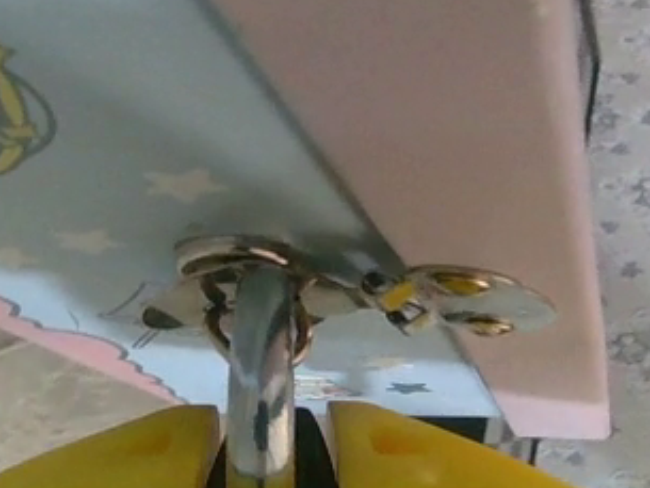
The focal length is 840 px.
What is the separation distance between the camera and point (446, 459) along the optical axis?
8.0 centimetres

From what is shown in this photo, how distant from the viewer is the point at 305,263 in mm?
81

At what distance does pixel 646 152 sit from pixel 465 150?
0.585 meters

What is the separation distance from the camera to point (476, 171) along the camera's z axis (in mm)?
66

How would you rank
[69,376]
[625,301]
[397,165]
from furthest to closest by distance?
[625,301] → [69,376] → [397,165]

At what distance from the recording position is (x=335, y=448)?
82 millimetres

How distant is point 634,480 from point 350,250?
563 millimetres

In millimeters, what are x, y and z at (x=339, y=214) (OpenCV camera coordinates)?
(1, -3, 73)

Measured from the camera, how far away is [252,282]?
0.079 m

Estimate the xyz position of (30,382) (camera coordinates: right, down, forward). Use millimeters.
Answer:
(-61, 29, 173)

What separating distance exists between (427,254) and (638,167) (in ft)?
1.865

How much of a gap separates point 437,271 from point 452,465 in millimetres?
17

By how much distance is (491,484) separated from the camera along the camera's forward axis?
7.6cm

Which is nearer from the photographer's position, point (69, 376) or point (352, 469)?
point (352, 469)

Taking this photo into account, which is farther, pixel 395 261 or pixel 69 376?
pixel 69 376

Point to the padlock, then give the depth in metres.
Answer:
(261, 393), 0.071 metres

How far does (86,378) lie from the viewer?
7.55 inches

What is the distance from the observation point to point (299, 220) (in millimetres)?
74
